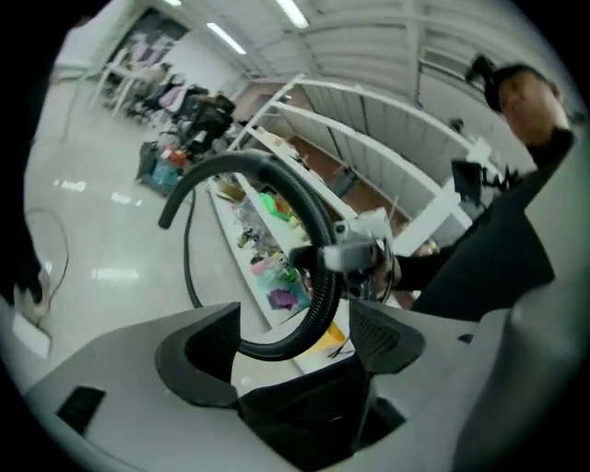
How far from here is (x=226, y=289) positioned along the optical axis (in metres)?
0.996

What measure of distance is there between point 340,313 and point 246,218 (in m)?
1.285

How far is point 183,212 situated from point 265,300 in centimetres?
118.0

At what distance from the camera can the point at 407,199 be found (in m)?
0.867

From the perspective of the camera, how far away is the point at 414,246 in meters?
0.548

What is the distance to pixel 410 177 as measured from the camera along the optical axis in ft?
2.076

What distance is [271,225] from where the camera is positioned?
1.000 meters

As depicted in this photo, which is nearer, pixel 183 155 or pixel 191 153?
pixel 183 155

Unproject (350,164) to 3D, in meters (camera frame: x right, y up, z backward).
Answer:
(0.583, 0.746, -1.323)

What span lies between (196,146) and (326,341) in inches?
101.48

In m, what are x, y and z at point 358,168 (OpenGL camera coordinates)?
(0.627, 0.671, -1.251)

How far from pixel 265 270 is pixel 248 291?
29.0 centimetres

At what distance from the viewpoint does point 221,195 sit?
1.549 meters

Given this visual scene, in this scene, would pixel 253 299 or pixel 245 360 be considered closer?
pixel 245 360

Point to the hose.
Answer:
[313, 303]

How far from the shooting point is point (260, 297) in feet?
3.256

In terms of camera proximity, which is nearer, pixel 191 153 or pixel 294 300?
pixel 294 300

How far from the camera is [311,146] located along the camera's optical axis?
5.600 ft
